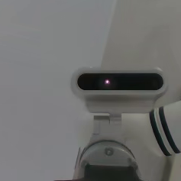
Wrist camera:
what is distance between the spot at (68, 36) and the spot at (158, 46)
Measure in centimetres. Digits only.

114.0

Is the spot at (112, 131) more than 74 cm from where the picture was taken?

No.

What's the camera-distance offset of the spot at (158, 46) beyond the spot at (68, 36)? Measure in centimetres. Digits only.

109.1

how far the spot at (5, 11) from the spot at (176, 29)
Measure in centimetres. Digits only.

121.7

